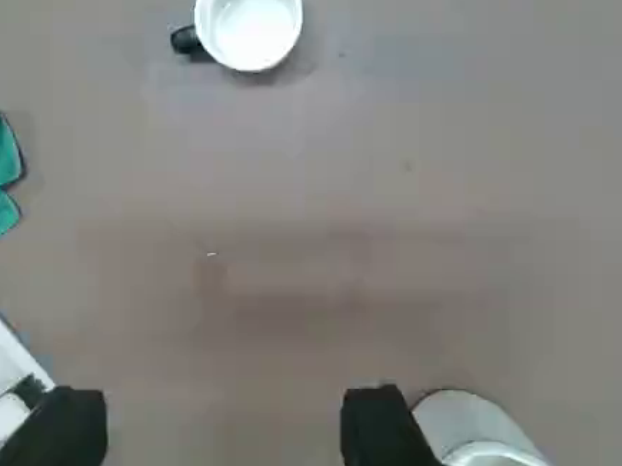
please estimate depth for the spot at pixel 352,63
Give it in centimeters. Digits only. 57.6
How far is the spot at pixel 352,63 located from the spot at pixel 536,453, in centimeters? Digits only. 43.7
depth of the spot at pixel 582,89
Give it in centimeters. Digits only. 59.4
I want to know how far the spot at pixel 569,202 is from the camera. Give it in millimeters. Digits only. 617
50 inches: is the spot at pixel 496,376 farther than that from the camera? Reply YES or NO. NO.
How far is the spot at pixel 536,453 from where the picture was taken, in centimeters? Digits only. 57.5
